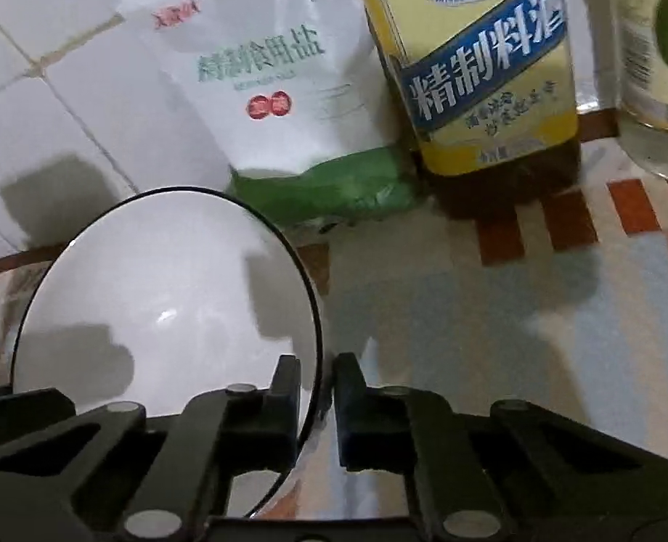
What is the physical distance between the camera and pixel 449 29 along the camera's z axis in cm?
17.2

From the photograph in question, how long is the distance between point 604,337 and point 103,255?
0.629 feet

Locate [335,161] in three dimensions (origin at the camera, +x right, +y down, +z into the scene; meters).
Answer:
(0.001, -0.049, 0.241)

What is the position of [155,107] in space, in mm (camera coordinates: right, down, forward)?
(-101, -93, 286)

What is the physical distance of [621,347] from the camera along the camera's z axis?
0.623 feet

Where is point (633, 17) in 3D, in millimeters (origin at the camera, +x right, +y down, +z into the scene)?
(117, -96, 168)

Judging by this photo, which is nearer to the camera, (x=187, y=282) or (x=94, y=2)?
(x=187, y=282)

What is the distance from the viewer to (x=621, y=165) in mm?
235

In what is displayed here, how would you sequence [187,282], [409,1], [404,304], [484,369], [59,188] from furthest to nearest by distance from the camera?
[59,188]
[404,304]
[484,369]
[187,282]
[409,1]

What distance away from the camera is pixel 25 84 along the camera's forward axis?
0.879 ft

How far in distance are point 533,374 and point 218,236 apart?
0.129 meters

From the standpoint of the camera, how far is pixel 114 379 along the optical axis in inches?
7.22

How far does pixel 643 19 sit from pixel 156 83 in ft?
0.792

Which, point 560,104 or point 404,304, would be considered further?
point 404,304

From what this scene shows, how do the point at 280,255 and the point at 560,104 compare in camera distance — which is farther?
the point at 560,104

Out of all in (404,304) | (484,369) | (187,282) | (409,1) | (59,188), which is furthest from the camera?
(59,188)

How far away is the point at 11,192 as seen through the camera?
1.131 feet

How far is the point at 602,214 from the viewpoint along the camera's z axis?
0.225m

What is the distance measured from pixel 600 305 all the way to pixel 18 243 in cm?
41.9

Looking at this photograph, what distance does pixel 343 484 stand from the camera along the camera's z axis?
203 mm

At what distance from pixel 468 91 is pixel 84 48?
0.200 metres

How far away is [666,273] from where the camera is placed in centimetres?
19.8

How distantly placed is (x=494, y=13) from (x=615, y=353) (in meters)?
0.135
